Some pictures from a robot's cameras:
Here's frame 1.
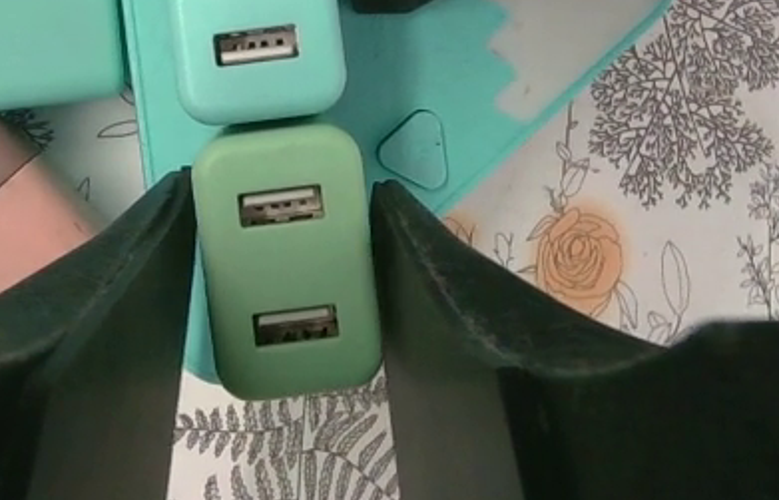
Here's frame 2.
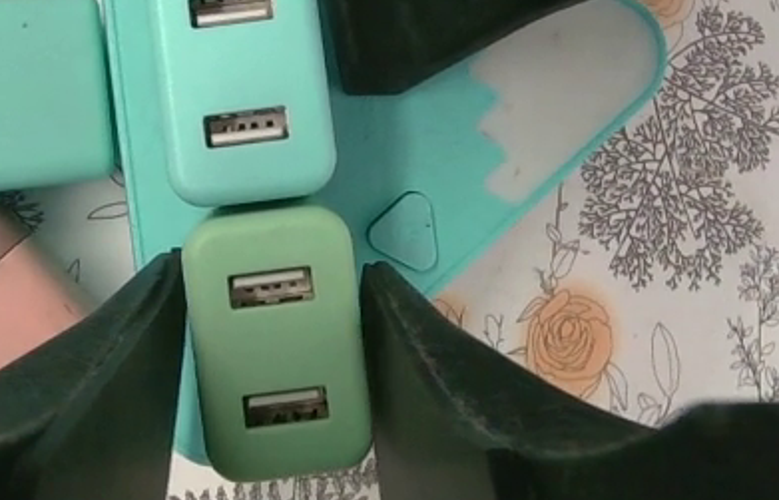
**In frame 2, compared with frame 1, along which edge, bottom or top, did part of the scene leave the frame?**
bottom

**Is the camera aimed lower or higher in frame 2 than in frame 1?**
higher

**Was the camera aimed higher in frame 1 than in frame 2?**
no

